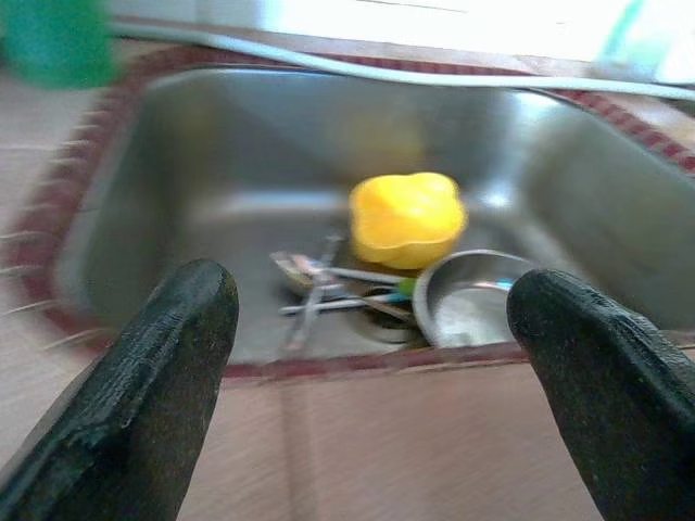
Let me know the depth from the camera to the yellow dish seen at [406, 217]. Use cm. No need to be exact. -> 41 centimetres
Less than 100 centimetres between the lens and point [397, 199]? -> Yes
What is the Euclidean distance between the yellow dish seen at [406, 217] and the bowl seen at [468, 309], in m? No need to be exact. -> 0.10 metres
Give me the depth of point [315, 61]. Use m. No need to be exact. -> 0.38 metres
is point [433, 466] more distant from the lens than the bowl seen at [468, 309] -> No
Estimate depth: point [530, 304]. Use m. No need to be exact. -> 0.09 metres
